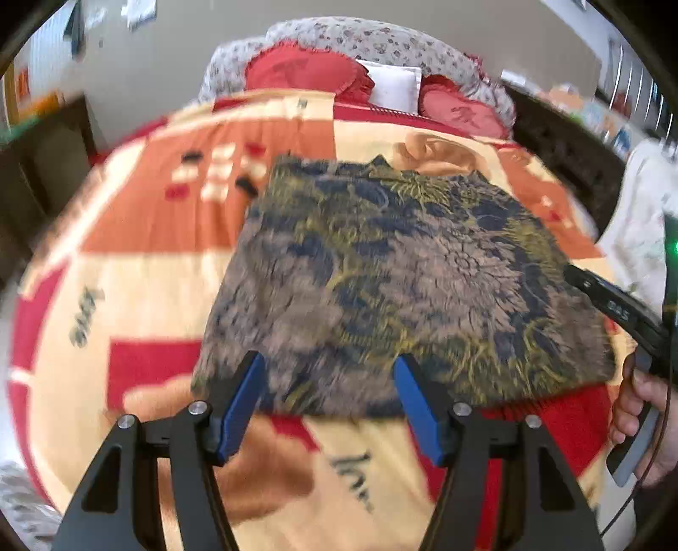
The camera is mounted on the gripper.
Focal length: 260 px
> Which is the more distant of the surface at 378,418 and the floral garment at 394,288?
Looks like the floral garment at 394,288.
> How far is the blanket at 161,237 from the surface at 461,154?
They're about 40.2 centimeters apart.
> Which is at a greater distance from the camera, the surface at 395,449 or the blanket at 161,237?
It's the blanket at 161,237.
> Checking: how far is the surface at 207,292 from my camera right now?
I'd estimate 18.7 centimeters.
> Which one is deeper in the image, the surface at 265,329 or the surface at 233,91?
It would be the surface at 233,91.
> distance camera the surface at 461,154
Estimated at 31.3 centimeters.
